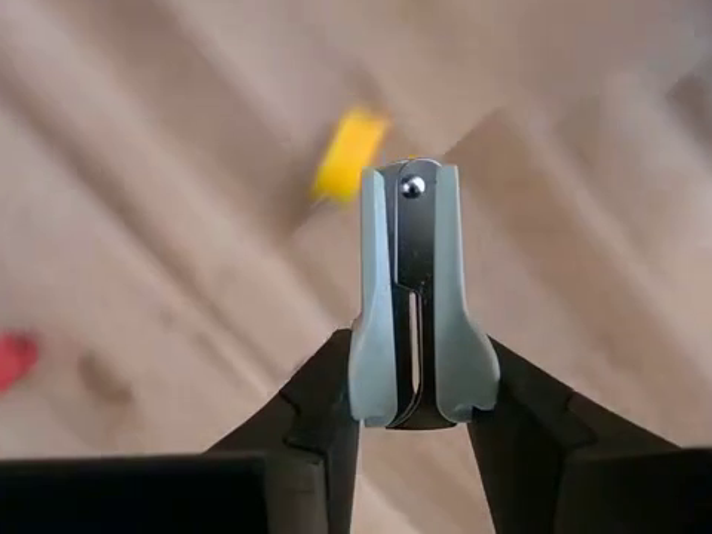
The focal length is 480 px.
the grey metal stapler remover near (407,298) to the spot at (254,116) dist (centimetres) = 15
camera-to-grey metal stapler remover near (407,298) distance (centimetres) = 9
range to the spot at (577,408) (centimetres) = 7
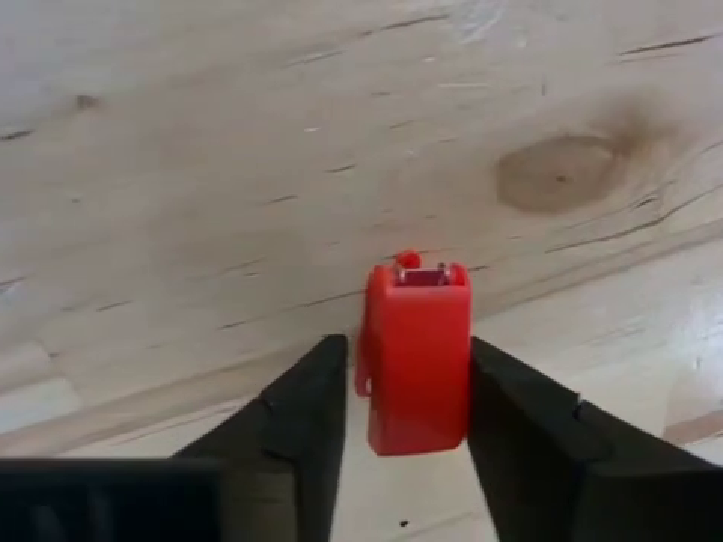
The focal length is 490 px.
the small red stapler near (416,354) to the spot at (149,356) dist (centimetres) = 5
camera-to-small red stapler near (416,354) distance (centimetres) = 9
range to the spot at (291,88) (centimetres) = 8
